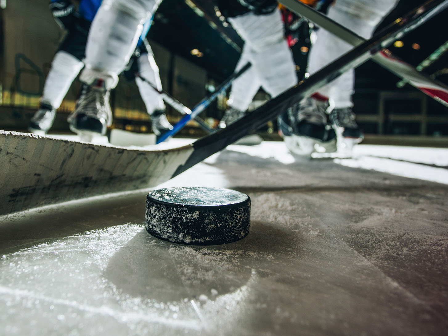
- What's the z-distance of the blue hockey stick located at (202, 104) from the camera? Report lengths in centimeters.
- roughly 117.2 centimeters
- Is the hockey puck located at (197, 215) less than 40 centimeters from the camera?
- yep
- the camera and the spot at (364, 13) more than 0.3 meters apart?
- yep
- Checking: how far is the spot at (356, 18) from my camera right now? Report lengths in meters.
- roughly 0.675 meters
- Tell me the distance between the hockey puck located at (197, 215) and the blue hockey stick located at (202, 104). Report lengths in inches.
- roughly 36.4 inches
